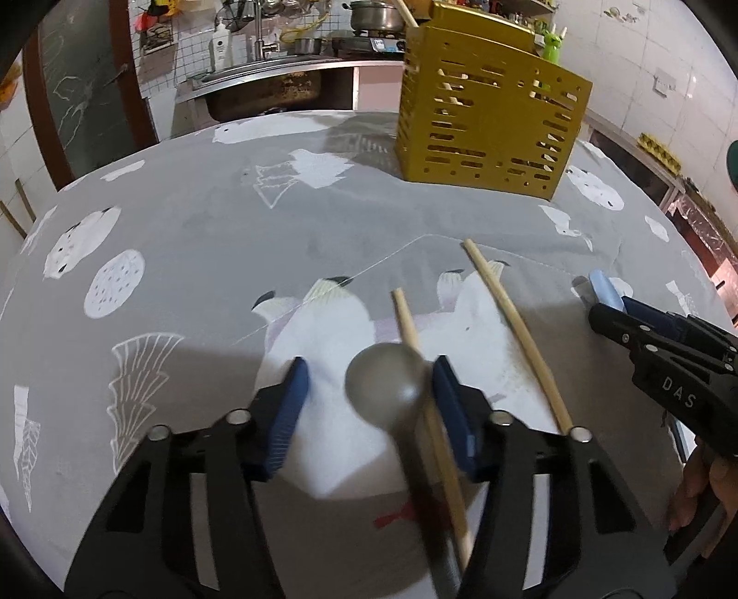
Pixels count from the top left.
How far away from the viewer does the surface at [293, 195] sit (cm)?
Relative to the camera, the surface at [293, 195] sits at a depth of 20 cm.
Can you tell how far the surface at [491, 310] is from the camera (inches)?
The surface at [491, 310] is at a depth of 6 in.
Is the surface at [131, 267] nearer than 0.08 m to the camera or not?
No
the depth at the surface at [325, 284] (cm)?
The surface at [325, 284] appears at a camera distance of 15 cm.
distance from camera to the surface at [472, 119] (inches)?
The distance between the lens and the surface at [472, 119] is 7 in.
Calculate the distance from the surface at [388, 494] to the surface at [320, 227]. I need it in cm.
The surface at [388, 494] and the surface at [320, 227] are 15 cm apart.
